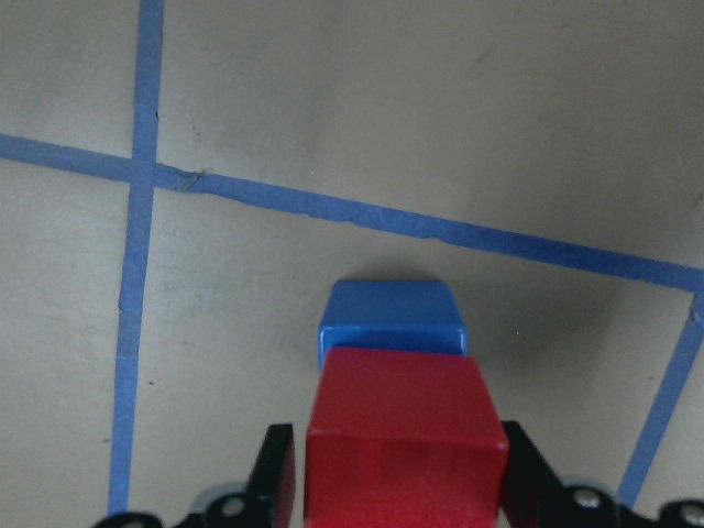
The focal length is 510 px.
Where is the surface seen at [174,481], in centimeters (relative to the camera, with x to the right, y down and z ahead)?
(-8.7, 10.5, 24.6)

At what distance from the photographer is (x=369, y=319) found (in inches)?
6.90

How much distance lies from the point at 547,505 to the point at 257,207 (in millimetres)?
147

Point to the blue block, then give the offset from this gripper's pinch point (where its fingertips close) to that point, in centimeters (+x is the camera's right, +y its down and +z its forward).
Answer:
(391, 318), offset (0.1, -3.9, 1.6)

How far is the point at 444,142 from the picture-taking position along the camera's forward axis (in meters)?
0.198

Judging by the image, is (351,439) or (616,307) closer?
(351,439)

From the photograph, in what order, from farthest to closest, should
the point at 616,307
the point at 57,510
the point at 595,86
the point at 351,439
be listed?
the point at 57,510, the point at 616,307, the point at 595,86, the point at 351,439

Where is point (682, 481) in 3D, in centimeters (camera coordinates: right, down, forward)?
(15.0, 9.9, 23.2)

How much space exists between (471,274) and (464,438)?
92mm

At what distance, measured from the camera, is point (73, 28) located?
0.193 meters

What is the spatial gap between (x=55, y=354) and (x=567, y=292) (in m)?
0.226

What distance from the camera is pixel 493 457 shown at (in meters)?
0.131

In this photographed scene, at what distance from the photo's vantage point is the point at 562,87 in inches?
7.48

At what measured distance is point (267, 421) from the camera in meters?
0.235

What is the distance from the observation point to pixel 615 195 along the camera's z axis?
19.9 centimetres

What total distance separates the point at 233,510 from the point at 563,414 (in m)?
0.168

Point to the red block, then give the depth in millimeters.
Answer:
(402, 430), 132 millimeters

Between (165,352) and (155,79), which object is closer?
(155,79)

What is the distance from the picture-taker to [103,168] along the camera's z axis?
20.7 centimetres
